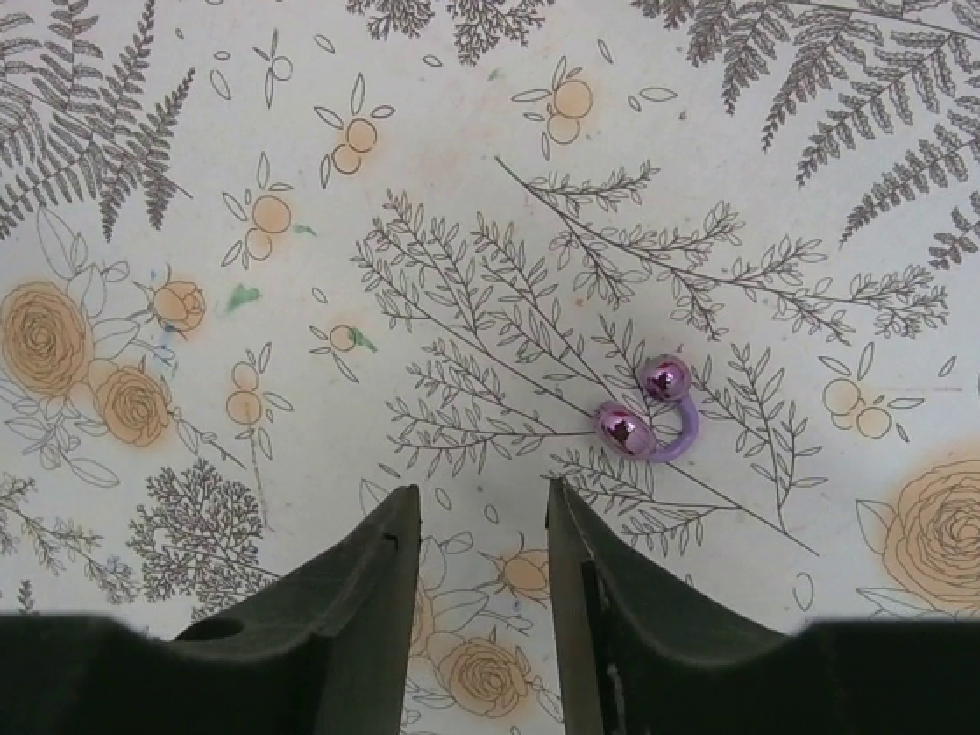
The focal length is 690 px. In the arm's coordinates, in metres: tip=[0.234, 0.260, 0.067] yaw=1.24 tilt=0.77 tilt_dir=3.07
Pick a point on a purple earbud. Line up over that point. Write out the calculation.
Purple earbud: pixel (667, 378)
Where the gripper would land: (530, 454)
Offset right in the image ≈ 0.037 m
Offset up in the image ≈ 0.023 m
Image right, in the arm's axes = (cos(yaw), sin(yaw)) = (cos(1.24), sin(1.24)) = (0.325, 0.946)
Image up, in the arm's axes = (-sin(yaw), cos(yaw)) = (-0.946, 0.325)
Move = offset right * image right + offset up * image up = 0.037 * (0.325, 0.946) + 0.023 * (-0.946, 0.325) = (-0.010, 0.042) m
Target = tip + move = (0.234, 0.260) + (-0.010, 0.042) = (0.224, 0.302) m
Length of the move = sqrt((-0.010)^2 + 0.042^2) = 0.043 m
Lined up to begin with (within 0.02 m)? 0.043 >= 0.02, so no
